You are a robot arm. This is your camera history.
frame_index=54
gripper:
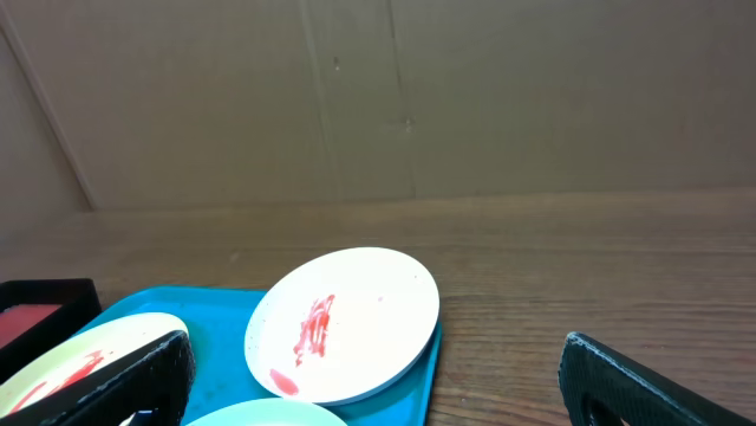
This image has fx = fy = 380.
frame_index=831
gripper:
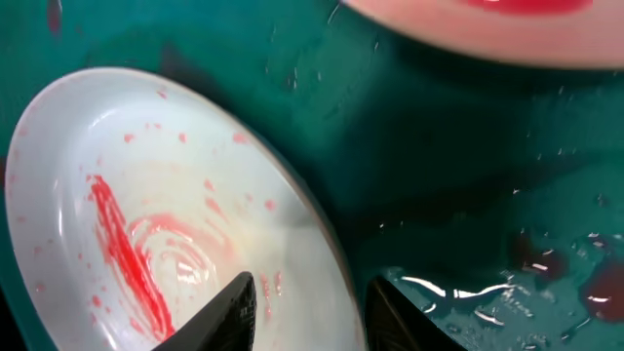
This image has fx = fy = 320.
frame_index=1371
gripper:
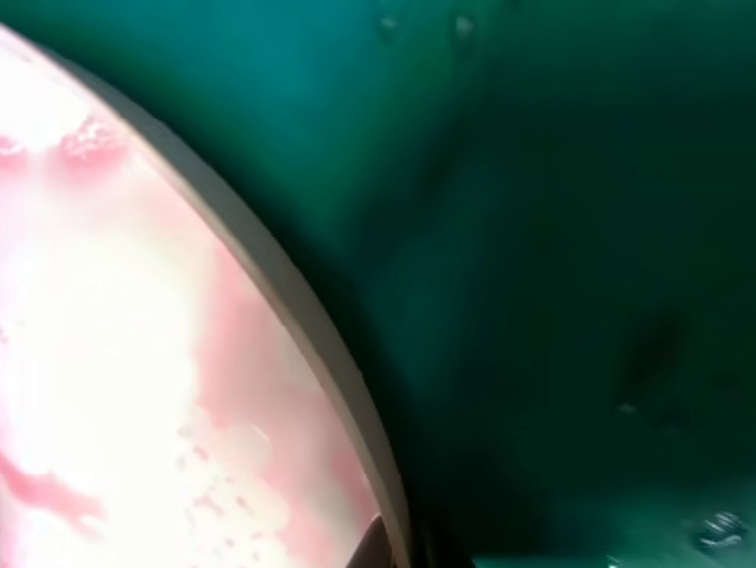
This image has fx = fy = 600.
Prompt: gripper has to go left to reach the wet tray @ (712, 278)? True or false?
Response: False.

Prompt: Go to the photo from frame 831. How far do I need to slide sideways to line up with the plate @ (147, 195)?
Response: That's 7.2 centimetres to the left.

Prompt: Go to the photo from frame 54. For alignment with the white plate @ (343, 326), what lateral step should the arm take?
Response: 3.0 centimetres to the left to line up with the white plate @ (343, 326).

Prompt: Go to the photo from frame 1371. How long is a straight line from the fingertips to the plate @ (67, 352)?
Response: approx 7.4 centimetres

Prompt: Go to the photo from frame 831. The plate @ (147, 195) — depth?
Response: It's 13.9 centimetres away.

